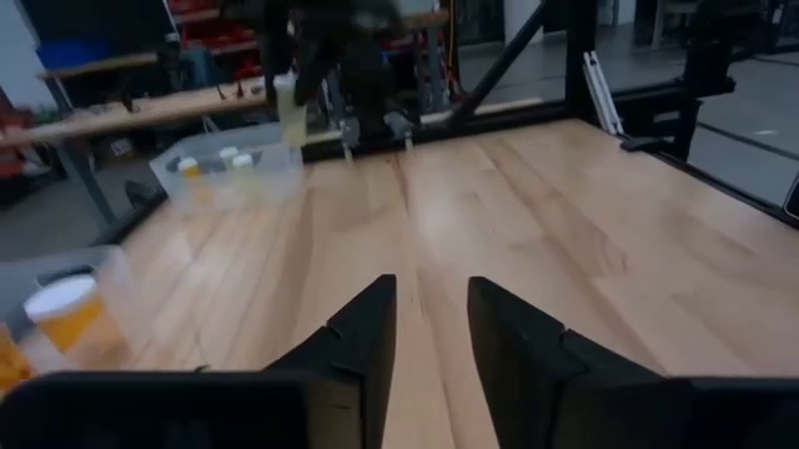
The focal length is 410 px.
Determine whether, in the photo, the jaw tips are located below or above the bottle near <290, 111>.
below

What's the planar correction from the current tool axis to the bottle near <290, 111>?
11.7cm left, 2.9cm up

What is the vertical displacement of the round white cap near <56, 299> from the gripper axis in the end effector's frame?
9.7cm down

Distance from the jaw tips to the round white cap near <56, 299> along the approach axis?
16.4cm

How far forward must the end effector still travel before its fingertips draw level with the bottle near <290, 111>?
29.6cm

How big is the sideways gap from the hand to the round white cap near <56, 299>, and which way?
26.9cm left

